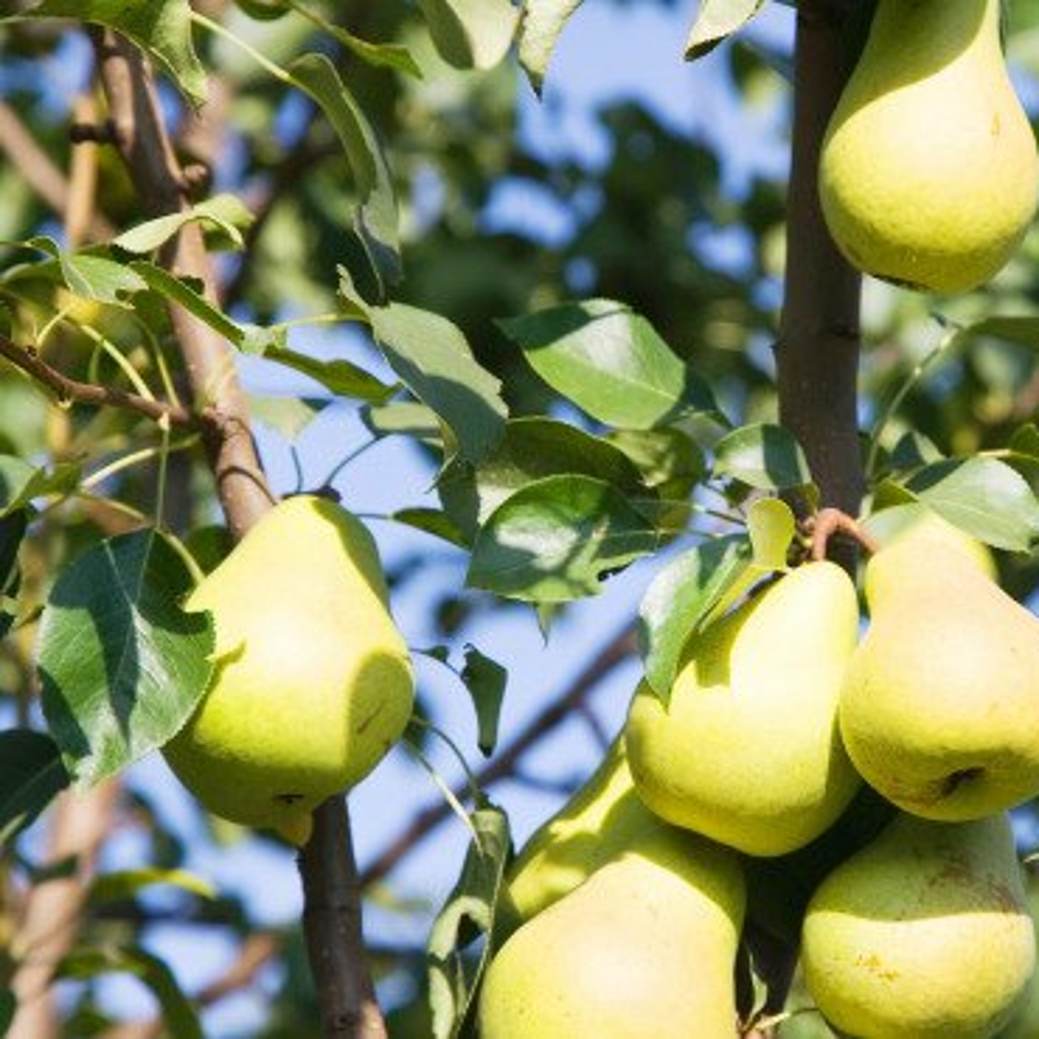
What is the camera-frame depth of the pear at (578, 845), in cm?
168.9
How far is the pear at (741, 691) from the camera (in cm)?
162.3
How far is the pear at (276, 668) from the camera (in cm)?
163.4
